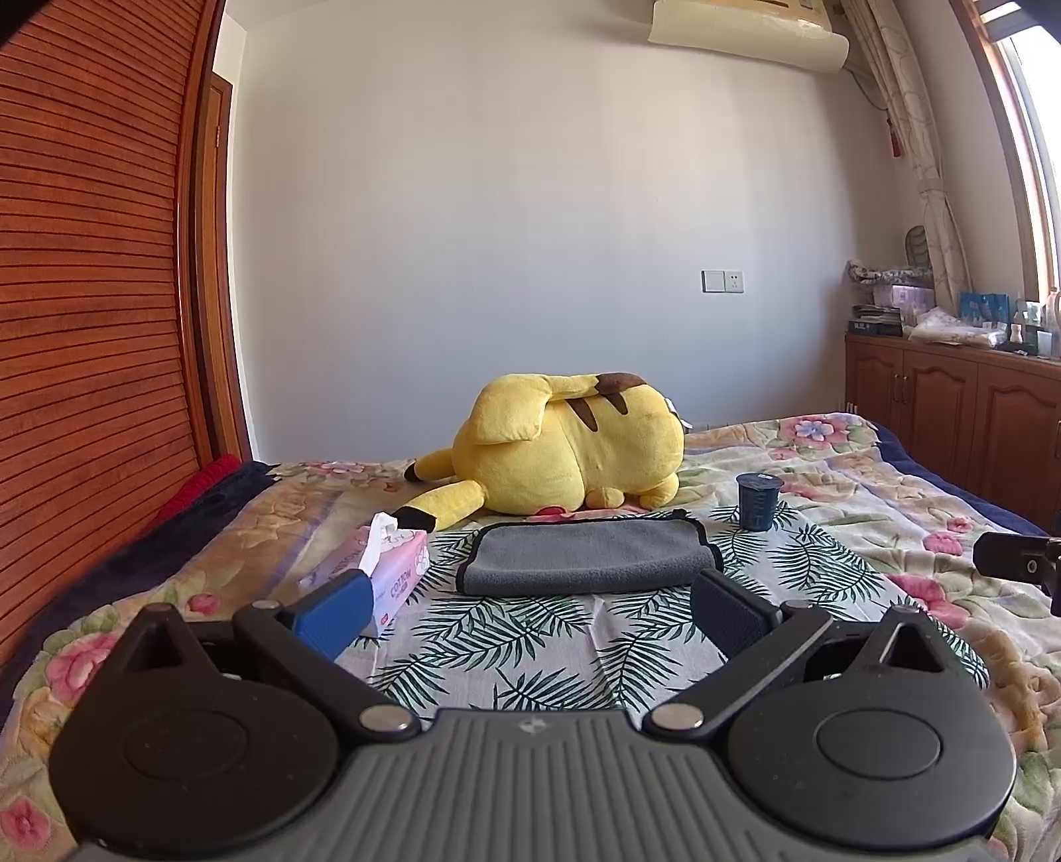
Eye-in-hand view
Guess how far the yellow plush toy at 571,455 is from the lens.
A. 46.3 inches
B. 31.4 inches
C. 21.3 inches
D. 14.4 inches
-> B. 31.4 inches
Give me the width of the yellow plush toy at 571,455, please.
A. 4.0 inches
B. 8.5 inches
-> B. 8.5 inches
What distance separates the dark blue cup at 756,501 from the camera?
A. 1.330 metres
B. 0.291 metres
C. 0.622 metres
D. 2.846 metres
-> C. 0.622 metres
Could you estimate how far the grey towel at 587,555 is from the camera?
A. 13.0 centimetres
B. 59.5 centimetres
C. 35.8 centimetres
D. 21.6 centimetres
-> B. 59.5 centimetres
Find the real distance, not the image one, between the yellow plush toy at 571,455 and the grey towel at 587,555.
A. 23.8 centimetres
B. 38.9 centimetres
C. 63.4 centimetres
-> A. 23.8 centimetres
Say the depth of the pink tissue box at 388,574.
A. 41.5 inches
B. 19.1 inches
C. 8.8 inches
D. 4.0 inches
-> B. 19.1 inches
